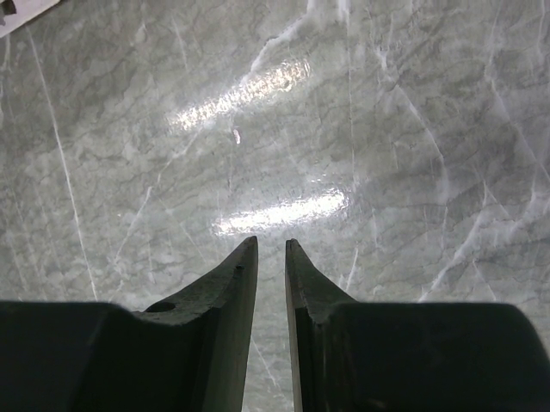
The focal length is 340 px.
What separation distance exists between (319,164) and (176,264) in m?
0.144

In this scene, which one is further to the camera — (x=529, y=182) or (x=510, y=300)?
(x=510, y=300)

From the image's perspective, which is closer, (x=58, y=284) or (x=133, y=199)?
(x=133, y=199)

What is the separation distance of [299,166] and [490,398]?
17.4 cm

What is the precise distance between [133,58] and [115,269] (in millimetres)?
179

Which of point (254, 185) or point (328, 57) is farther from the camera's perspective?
point (254, 185)

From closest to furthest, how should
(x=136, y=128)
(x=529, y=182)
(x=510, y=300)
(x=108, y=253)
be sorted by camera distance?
1. (x=529, y=182)
2. (x=510, y=300)
3. (x=136, y=128)
4. (x=108, y=253)

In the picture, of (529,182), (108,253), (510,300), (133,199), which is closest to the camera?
(529,182)

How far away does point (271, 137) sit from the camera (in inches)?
7.75

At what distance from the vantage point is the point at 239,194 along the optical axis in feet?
0.722

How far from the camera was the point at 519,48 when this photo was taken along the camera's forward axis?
0.140 meters

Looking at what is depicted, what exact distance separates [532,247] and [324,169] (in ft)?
0.372

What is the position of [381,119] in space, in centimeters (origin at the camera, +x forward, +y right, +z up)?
(17.1, 5.5, 4.4)

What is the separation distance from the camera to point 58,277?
33.6cm

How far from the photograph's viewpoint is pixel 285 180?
0.204 m

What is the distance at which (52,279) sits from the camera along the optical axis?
0.341 metres

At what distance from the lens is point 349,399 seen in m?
0.028

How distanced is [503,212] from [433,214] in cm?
3.3

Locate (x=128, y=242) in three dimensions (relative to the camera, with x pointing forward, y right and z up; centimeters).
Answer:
(27.8, -11.9, -2.9)

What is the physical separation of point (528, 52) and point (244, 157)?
0.148m

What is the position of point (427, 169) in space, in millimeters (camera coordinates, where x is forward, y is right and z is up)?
(172, 79, 19)

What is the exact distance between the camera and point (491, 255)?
176 mm

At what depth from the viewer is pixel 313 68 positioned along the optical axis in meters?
0.174
